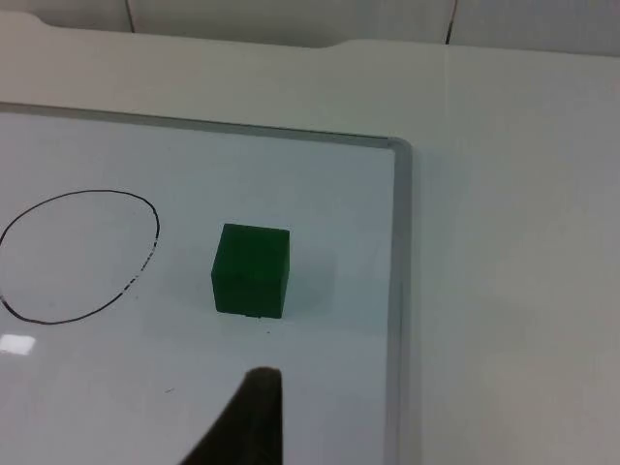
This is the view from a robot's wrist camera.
How far is point (x=537, y=107) from point (x=144, y=445)? [centimetres]
Answer:
50.6 cm.
What's the as-the-crow-flies distance from point (x=225, y=370) to point (x=365, y=39)? [centimetres]
Answer:
48.0 cm.
please estimate depth for point (x=537, y=107)
[centimetres]
Answer:
62.7 cm.
Estimate the depth separation of point (x=365, y=39) relative to point (x=144, y=445). [centimetres]
Answer:
34.6 cm.
distance from camera to point (x=83, y=55)? [centimetres]
Answer:
68.1 cm.
